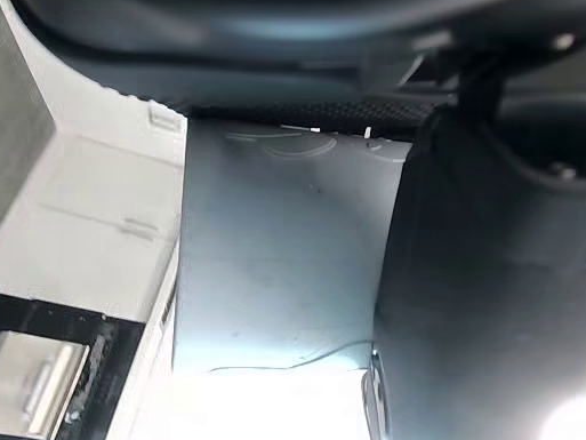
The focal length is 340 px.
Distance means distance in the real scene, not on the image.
Straight-line distance, pixel (574, 252) to pixel (290, 213): 2.1 inches.
The distance from pixel (391, 238) to pixel (310, 264) is 0.8 inches.
Pixel (273, 68) lies at roughly 2.1 inches from the camera.
The vector from pixel (332, 40) to pixel (273, 68) has a length of 0.4 inches.
The distance from the camera to pixel (310, 264) is 3.2 inches.
The depth of pixel (332, 40) is 1.9 inches.
Along the camera's viewing axis, pixel (293, 95) is 2.6 inches out.
